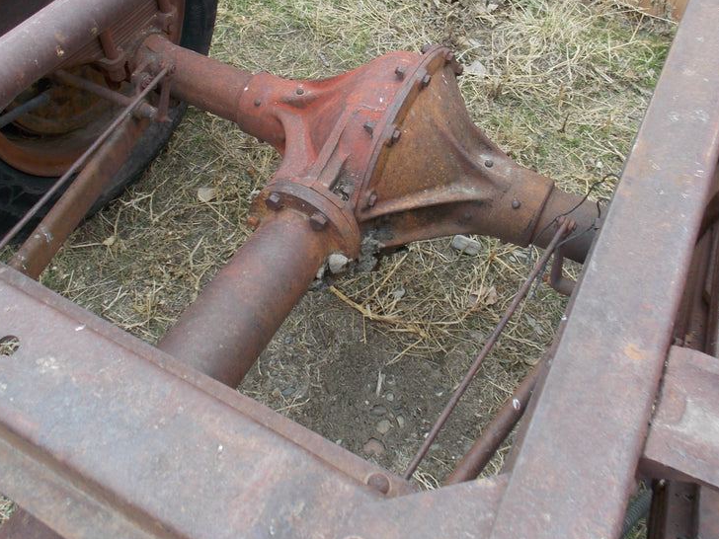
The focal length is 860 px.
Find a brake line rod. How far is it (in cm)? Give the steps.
Pixel: (491, 344)
Opposite edges: (405, 477), (570, 220)
Apparent span = sqrt((570 - 405)**2 + (477 - 220)**2) = 305 px
Physical span ~ 42.0 cm
Distance = focal length * physical span / apparent span = 860 * 42.0 / 305 = 118.4 cm
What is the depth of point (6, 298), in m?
0.882
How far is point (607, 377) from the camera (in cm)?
81.0
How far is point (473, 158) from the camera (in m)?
1.551
